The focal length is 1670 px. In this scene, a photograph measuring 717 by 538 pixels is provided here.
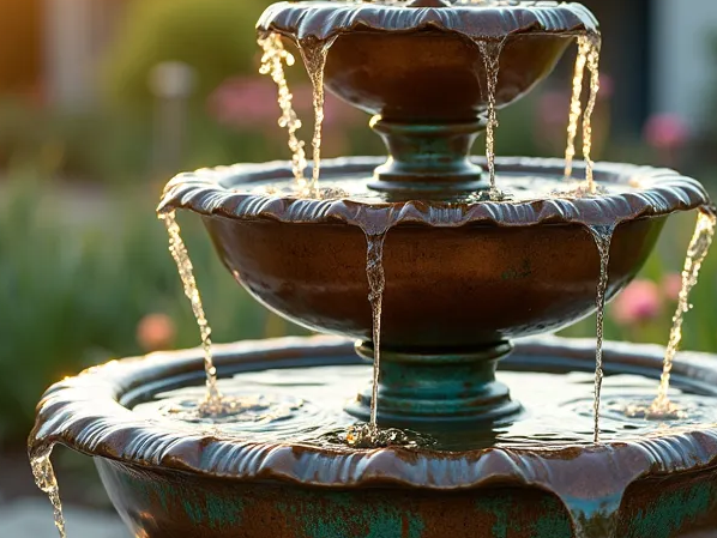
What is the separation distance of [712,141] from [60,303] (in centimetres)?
873

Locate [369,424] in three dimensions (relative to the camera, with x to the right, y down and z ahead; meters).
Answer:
(0.02, 0.21, 2.21)

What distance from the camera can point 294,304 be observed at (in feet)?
7.20

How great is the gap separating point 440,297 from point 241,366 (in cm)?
70

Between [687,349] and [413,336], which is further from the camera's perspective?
[687,349]

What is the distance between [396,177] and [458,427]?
0.35 m

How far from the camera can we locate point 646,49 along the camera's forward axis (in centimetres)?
1573

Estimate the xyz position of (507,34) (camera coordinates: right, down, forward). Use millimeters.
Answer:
(178, -281, 1996)

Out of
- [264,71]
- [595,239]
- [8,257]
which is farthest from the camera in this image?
[8,257]

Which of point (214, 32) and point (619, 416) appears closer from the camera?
point (619, 416)

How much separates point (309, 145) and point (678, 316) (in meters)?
6.98

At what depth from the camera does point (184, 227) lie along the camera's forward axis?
6.50 m

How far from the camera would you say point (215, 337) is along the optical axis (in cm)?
496

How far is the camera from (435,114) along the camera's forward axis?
2206mm

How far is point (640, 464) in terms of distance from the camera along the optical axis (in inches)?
72.1

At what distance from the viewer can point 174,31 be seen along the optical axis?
44.5ft

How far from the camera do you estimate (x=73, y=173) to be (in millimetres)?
14716

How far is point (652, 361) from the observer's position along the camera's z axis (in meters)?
2.58

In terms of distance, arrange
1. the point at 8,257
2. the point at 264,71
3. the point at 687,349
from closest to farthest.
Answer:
the point at 264,71 → the point at 687,349 → the point at 8,257

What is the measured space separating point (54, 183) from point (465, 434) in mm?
11931

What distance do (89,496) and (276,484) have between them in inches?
128

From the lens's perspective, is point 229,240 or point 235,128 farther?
point 235,128

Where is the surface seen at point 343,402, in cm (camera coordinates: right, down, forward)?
(-2, 20, 246)
